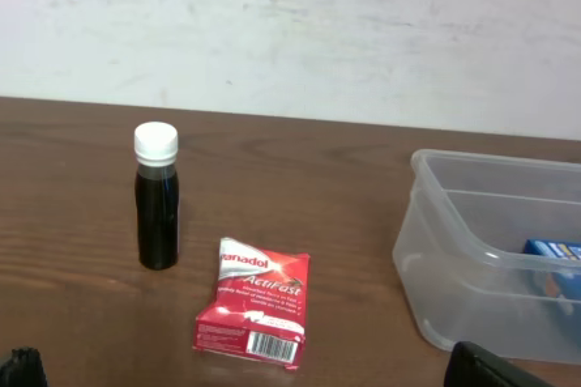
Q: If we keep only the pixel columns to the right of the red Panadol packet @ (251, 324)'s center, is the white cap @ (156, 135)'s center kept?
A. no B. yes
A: A
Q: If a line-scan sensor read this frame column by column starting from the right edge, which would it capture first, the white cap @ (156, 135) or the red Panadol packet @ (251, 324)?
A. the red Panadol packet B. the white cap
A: A
